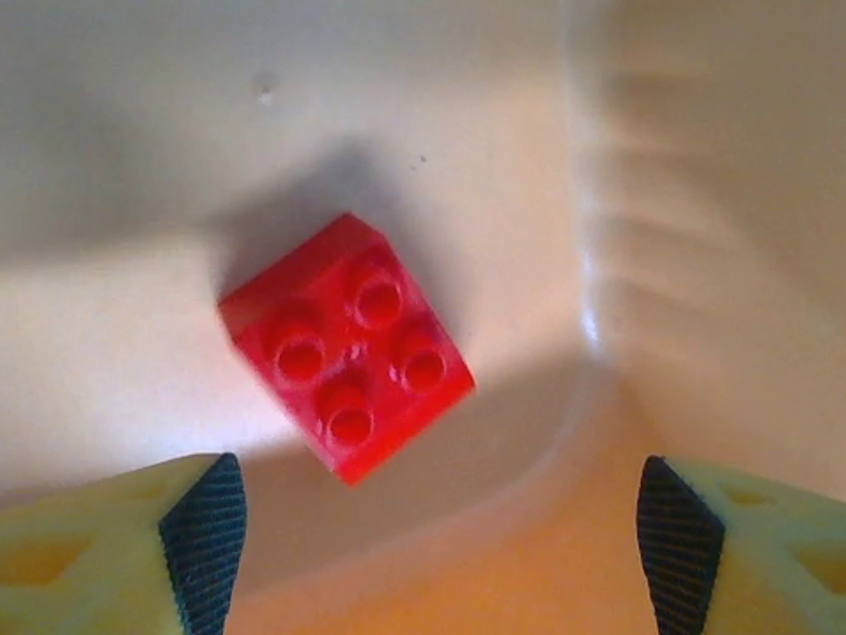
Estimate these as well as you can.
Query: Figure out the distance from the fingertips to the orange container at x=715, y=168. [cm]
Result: Approx. 7.9 centimetres
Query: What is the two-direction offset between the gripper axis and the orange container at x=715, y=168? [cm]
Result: 5.1 centimetres right, 2.6 centimetres up
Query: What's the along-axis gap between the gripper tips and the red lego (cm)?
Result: Approx. 3.2 centimetres
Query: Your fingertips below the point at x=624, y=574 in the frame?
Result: No
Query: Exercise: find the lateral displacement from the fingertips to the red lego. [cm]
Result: 1.7 centimetres left
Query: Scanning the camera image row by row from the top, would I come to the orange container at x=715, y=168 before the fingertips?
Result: Yes
